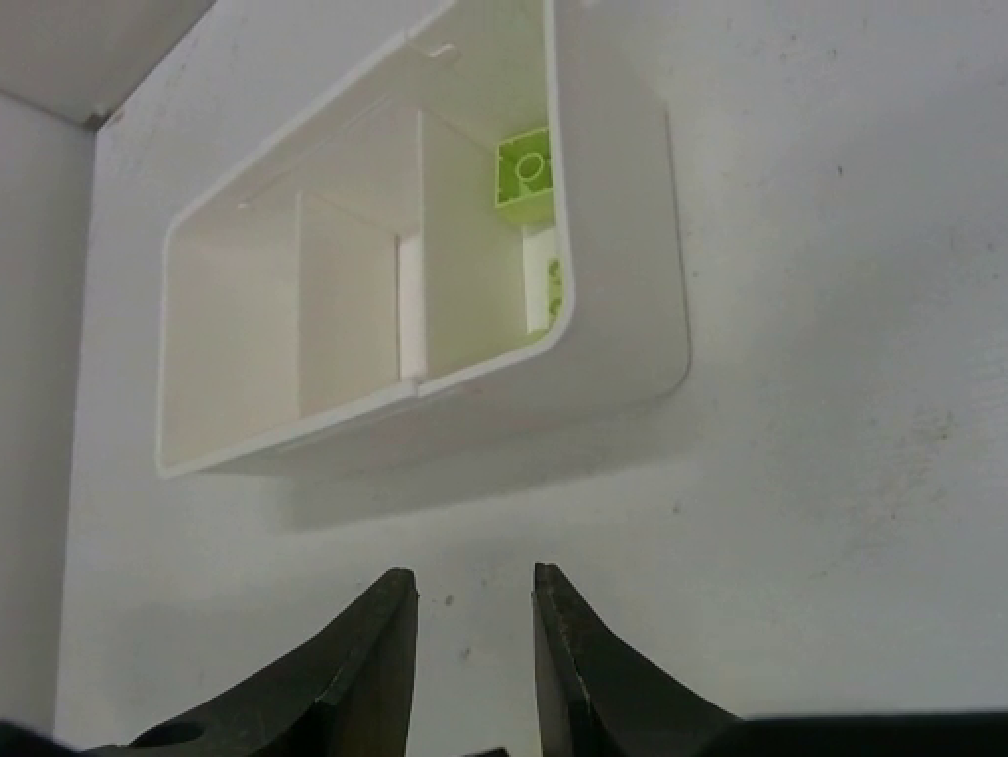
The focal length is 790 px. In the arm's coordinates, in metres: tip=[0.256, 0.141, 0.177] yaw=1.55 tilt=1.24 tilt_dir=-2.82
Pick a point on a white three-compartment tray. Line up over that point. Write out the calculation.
White three-compartment tray: at (359, 322)
Spot straight below the gripper: (808, 611)
Gap right in the image: about -0.193 m
Gap up in the image: about 0.149 m
Image right, in the arm's axes = (cos(yaw), sin(yaw)) = (cos(1.55), sin(1.55)) = (0.021, 1.000)
Image up, in the arm's axes = (-sin(yaw), cos(yaw)) = (-1.000, 0.021)
Move = gap right * image right + gap up * image up = -0.193 * (0.021, 1.000) + 0.149 * (-1.000, 0.021) = (-0.153, -0.190) m
New position = tip + move = (0.256, 0.141) + (-0.153, -0.190) = (0.103, -0.049) m
Distance to move = sqrt((-0.153)^2 + (-0.190)^2) = 0.244 m
Lined up to begin with (within 0.02 m)? 0.244 >= 0.02, so no
